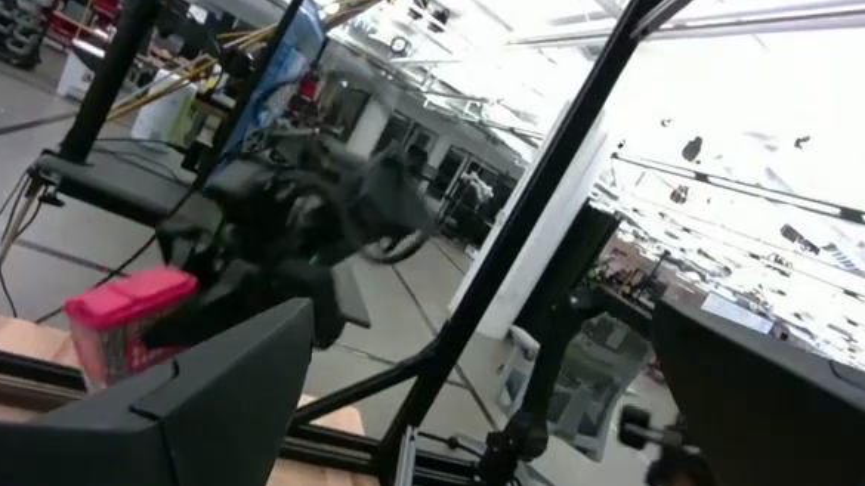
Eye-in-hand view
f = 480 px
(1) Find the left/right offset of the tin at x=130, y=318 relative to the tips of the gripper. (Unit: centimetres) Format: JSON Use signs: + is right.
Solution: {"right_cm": -20.2}
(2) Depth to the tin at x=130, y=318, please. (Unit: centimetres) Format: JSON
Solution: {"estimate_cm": 29.1}
